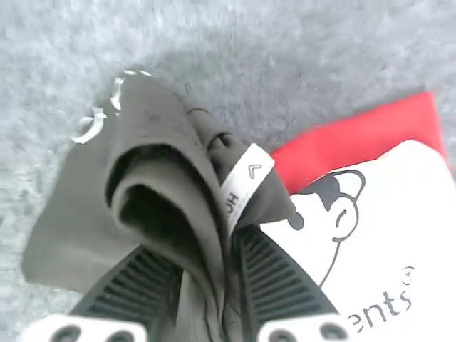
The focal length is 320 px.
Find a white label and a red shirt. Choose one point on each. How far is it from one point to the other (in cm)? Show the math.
White label: at (241, 179), depth ≈ 12.1 cm
Red shirt: at (355, 135), depth ≈ 22.2 cm
Gap across the image ≈ 8.5 cm
Depth gap = 22.2 - 12.1 = 10.1 cm
Straight-line distance = √(gap across the image² + depth gap²) = √(8.5² + 10.1²) = 13.2 cm
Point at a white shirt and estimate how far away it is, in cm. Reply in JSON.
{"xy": [377, 236], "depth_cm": 19.1}
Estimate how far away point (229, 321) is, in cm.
12.9
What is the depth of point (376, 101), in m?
0.244
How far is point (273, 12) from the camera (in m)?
0.238
